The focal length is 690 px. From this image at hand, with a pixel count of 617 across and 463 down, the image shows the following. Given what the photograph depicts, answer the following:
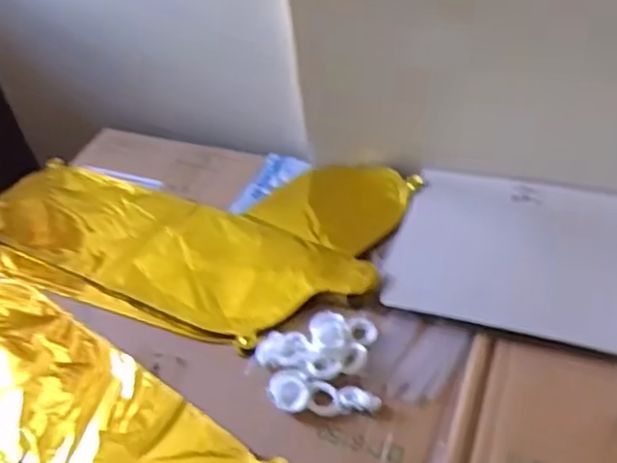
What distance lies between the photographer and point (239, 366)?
54.6cm

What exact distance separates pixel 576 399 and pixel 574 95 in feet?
1.121

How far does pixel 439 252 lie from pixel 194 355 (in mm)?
227

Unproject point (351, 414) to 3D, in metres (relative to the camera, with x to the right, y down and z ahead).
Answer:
(0.032, 0.135, 0.508)

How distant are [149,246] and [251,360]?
178mm

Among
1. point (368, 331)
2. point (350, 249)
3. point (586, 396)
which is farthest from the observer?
point (350, 249)

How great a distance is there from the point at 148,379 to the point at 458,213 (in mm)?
309

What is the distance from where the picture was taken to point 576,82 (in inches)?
27.48

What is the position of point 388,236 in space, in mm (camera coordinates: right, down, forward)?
(75, 5, 635)

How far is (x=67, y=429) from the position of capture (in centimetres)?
51.4

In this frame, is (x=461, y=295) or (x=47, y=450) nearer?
(x=47, y=450)

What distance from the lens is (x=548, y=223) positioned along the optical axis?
1.995ft

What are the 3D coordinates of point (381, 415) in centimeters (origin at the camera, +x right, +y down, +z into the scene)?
(5.4, 13.6, 50.6)

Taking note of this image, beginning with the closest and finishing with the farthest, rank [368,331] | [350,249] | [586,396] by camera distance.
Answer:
1. [586,396]
2. [368,331]
3. [350,249]

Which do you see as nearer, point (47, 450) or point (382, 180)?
point (47, 450)

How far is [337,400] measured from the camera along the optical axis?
51.2 cm

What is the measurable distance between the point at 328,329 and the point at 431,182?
0.676 feet

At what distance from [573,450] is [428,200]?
0.266 metres

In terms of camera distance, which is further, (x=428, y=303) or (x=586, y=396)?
(x=428, y=303)

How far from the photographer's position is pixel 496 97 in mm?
711

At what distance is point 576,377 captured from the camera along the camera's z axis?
0.511 metres

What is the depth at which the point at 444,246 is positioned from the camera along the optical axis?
0.606 m

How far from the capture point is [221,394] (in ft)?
1.745
